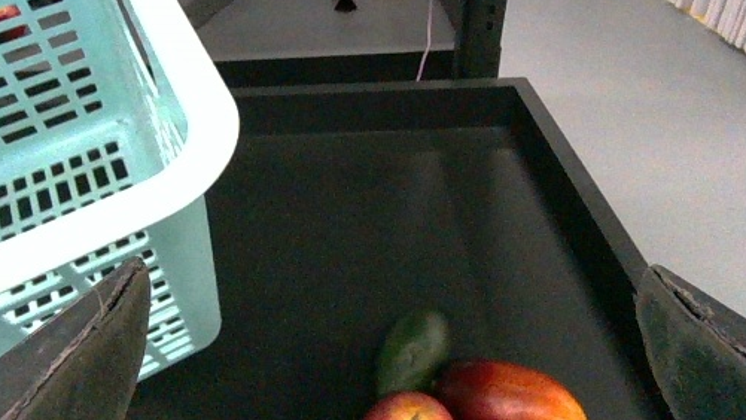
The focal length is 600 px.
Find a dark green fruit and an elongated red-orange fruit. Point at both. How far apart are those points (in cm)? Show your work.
Dark green fruit: at (414, 350), depth: about 50.3 cm
Elongated red-orange fruit: at (504, 402), depth: about 46.0 cm
Gap across the image: about 7.0 cm
Depth gap = 50.3 - 46.0 = 4.3 cm
Total distance = sqrt(gap across the image^2 + depth gap^2) = sqrt(7.0^2 + 4.3^2) = 8.2 cm
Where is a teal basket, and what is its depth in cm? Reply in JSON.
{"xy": [54, 119], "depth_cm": 42.3}
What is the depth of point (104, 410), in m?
0.084
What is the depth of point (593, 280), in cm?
61.9
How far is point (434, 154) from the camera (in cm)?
83.4
